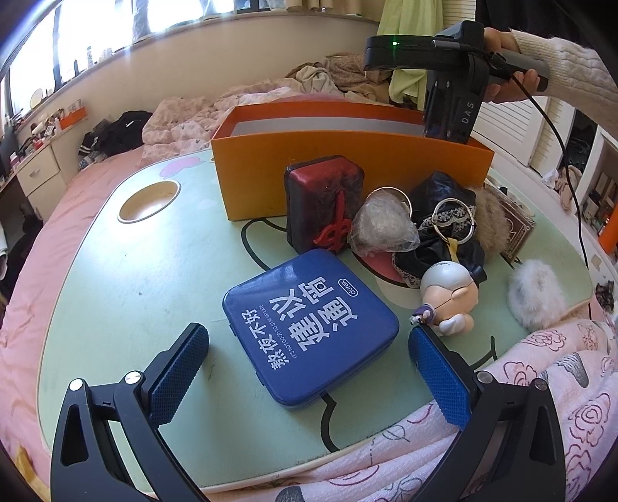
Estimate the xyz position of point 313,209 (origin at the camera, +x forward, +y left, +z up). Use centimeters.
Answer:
(12.3, -0.3, 2.7)

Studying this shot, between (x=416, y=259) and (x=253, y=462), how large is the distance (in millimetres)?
134

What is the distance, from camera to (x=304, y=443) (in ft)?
0.268

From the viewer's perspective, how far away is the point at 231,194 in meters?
0.167

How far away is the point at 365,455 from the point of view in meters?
0.070

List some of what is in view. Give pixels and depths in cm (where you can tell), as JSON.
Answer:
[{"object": "white pompom", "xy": [537, 293]}, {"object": "floral blanket", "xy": [502, 424]}, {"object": "green table", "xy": [115, 270], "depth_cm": 15.2}, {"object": "orange box", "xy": [257, 170], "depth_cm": 15.5}, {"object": "white figurine", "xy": [448, 297], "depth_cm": 10.3}, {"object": "red block", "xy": [324, 201], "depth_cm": 12.3}]

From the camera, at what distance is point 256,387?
0.330 feet

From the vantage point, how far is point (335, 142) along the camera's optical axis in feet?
0.469

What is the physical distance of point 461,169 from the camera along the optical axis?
16.2cm

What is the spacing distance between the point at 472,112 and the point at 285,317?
0.220m

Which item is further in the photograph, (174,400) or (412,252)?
(412,252)

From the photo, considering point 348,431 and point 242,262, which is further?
point 242,262

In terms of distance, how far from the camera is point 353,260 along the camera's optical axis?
15.3cm

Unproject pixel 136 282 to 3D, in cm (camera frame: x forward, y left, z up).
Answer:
(14.4, 12.6, -1.7)

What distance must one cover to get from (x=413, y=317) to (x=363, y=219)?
0.063m

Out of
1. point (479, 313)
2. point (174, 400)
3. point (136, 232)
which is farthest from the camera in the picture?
point (136, 232)

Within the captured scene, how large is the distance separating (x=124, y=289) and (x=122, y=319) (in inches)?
1.11

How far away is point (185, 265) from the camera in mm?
155
